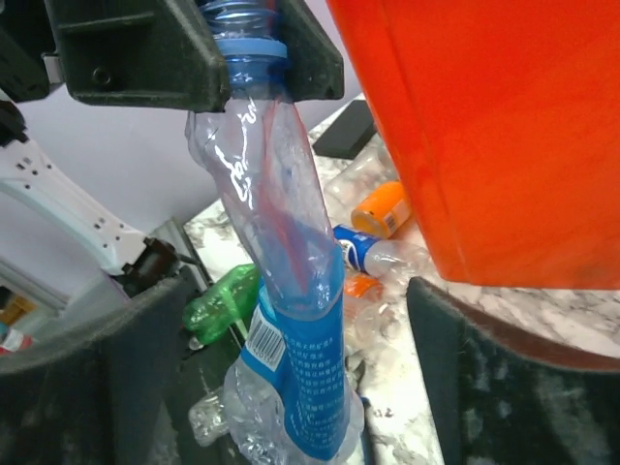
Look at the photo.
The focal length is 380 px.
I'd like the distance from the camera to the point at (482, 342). 8.2 centimetres or so.
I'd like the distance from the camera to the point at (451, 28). 23.0 centimetres or so.
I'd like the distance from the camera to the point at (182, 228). 81.8 centimetres or so.
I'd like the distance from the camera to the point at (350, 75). 90.4 centimetres or so.
